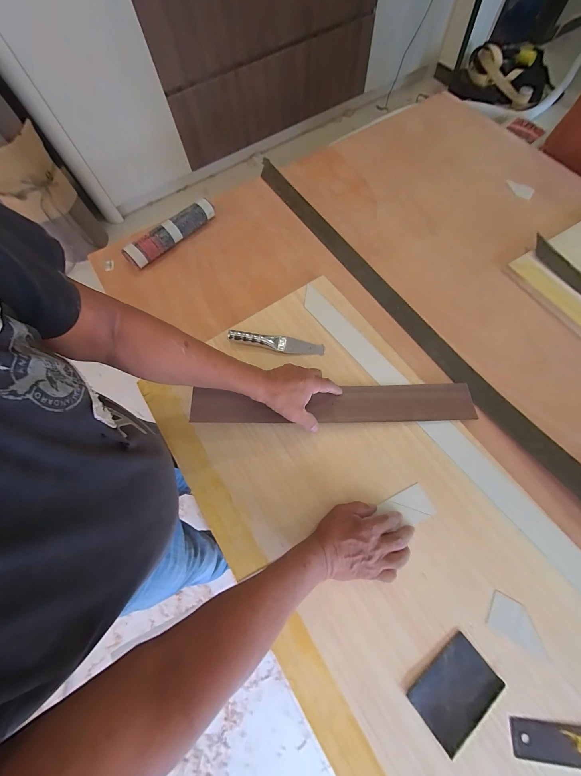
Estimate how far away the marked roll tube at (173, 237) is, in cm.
69.2
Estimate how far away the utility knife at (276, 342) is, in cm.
57.1
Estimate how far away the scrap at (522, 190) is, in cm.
72.3
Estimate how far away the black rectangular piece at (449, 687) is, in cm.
38.1
